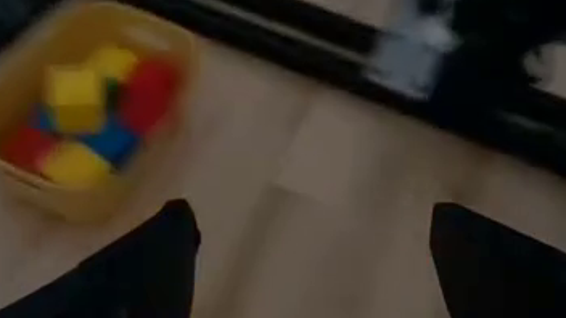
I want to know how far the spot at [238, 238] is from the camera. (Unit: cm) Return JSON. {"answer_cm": 34.5}
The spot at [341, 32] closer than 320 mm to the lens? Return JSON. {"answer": false}
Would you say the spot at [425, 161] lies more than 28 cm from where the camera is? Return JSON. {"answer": true}
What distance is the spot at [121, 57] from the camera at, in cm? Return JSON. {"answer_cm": 38.4}
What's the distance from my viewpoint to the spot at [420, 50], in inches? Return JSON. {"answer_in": 17.7}
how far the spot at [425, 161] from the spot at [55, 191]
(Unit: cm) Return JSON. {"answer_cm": 26.8}
